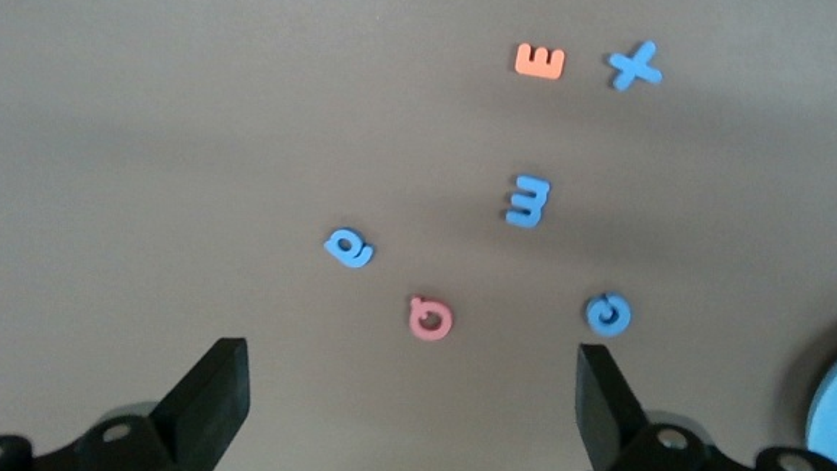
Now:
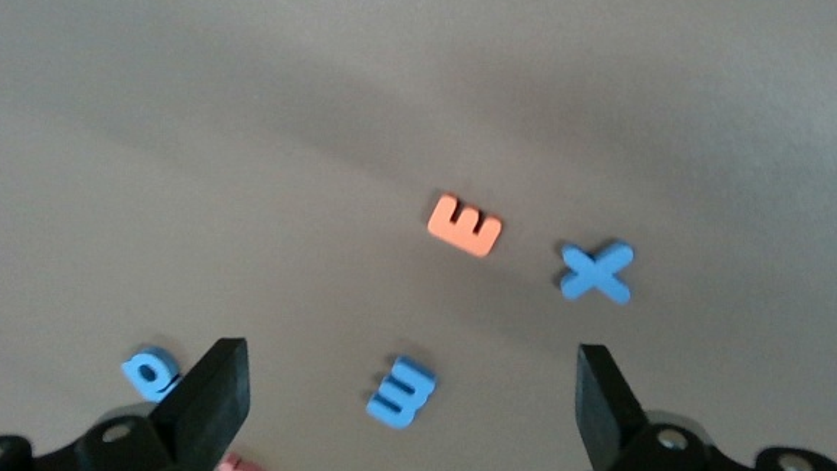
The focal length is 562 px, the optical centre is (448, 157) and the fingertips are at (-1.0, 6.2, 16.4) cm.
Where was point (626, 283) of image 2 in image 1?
[657, 68]
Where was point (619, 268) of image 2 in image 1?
[649, 58]
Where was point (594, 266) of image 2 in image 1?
[632, 61]
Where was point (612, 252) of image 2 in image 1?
[642, 48]
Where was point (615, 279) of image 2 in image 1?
[648, 66]
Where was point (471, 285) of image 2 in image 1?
[554, 104]
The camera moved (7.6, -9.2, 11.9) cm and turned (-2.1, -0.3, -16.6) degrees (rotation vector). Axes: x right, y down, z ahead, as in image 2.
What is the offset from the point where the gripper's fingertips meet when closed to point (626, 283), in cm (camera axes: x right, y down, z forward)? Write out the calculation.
Same point in image 1: (657, 68)
Lens distortion: small
Without the rotation = (657, 68) rotated by (2.1, 0.3, 16.6) degrees = (681, 111)
Shift in y = 111 - 283 = -172 px
Pixels from centre = 111 - 157 = -46 px
Depth = (focal length × move down - pixels from centre × move ahead) / shift = (562 × (-9.2) - (-46) × 11.9) / (-172) = (-5170.4 - (-547.4)) / (-172) = -4623 / (-172) = 26.9 cm
Right of the camera = (x - centre x) × depth / focal length = (626 - 448) × 26.9 / 562 = 8.5 cm
Down from the camera = (y - centre y) × depth / focal length = (283 - 157) × 26.9 / 562 = 6.0 cm
From the fingertips = (right, down, depth) - fingertips = (8.5, 6.0, 26.9) - (-1.0, 6.2, 16.4) = (9.5, -0.2, 10.5) cm
Between the fingers? no
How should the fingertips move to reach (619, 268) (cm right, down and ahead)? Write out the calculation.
Same point in image 1: (649, 58)
Lens distortion: small
Without the rotation = (649, 58) rotated by (2.1, 0.3, 16.6) degrees = (676, 99)
Shift in y = 99 - 268 = -169 px
Pixels from centre = 99 - 157 = -58 px
Depth = (focal length × move down - pixels from centre × move ahead) / shift = (562 × (-9.2) - (-58) × 11.9) / (-169) = (-5170.4 - (-690.2)) / (-169) = -4480.2 / (-169) = 26.5 cm
Right of the camera = (x - centre x) × depth / focal length = (619 - 448) × 26.5 / 562 = 8.1 cm
Down from the camera = (y - centre y) × depth / focal length = (268 - 157) × 26.5 / 562 = 5.2 cm
From the fingertips = (right, down, depth) - fingertips = (8.1, 5.2, 26.5) - (-1.0, 6.2, 16.4) = (9.1, -1.0, 10.1) cm
Between the fingers? no
